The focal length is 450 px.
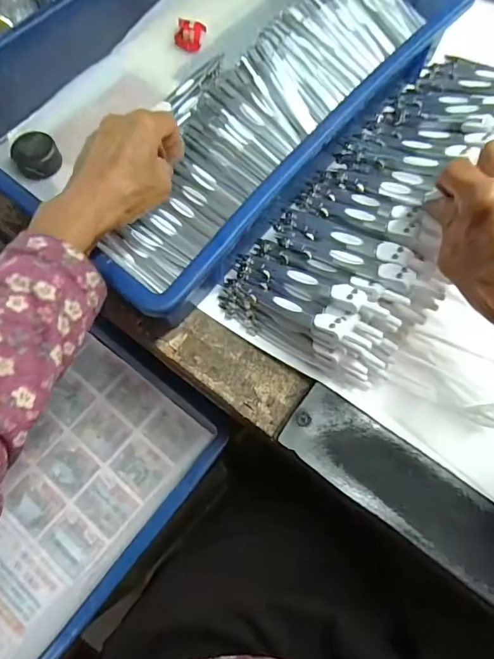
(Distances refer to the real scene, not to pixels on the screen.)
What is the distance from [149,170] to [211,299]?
115 mm

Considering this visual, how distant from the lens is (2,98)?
1.365 ft

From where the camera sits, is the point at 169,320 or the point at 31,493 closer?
the point at 169,320

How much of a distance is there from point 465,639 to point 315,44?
0.515 metres

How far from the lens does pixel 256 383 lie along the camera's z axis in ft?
1.132

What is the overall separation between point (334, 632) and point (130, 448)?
0.863 ft

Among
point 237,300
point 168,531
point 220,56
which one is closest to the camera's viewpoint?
point 237,300

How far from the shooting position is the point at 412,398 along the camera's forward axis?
325 millimetres

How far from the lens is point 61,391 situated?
0.512 m

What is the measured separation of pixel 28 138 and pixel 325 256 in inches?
11.35

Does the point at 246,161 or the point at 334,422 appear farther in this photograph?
the point at 246,161

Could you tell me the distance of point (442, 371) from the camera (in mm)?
332

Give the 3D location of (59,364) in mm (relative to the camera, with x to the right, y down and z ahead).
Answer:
(-105, 19, 252)

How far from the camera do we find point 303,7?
0.413 meters

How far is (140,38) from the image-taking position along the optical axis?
18.68 inches

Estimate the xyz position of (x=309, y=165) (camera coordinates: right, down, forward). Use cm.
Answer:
(5.6, -14.6, 40.0)

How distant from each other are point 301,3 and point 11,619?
648 millimetres

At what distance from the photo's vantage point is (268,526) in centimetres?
39.9

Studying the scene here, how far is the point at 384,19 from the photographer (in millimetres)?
441

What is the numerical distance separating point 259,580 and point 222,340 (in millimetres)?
205

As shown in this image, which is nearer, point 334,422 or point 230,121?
point 334,422

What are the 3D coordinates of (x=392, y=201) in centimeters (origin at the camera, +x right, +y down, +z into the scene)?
(10.8, -9.5, 33.4)

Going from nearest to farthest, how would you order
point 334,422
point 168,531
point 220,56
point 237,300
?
point 334,422
point 237,300
point 168,531
point 220,56
